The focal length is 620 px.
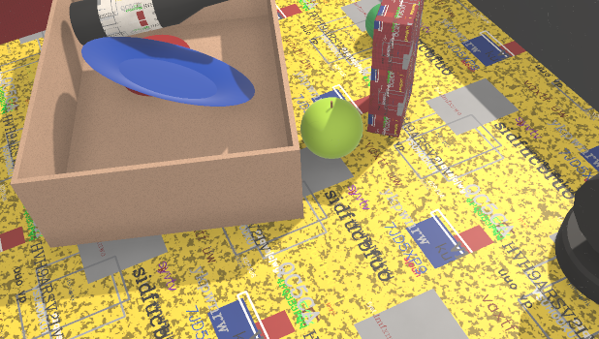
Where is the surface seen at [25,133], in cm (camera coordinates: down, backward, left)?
(-4.0, -66.9, 30.2)

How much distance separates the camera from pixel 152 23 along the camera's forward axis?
0.83 meters

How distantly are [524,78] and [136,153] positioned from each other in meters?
0.53

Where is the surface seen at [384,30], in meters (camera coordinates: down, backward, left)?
(-0.151, -0.684, -0.092)

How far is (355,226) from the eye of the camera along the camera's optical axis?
28.30 inches

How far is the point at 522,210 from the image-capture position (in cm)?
72.4

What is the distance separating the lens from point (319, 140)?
0.74m

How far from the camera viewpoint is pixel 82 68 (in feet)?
3.00

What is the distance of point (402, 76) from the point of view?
2.377ft

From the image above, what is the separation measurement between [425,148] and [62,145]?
1.515 ft

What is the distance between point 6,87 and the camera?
2.953 feet

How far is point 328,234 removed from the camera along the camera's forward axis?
71.2cm

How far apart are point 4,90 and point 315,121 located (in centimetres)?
48.6

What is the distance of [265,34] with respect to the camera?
0.95 meters

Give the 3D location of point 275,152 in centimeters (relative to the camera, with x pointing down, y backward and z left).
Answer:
(-1.7, -63.5, 2.4)

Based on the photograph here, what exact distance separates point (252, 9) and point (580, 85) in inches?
23.62
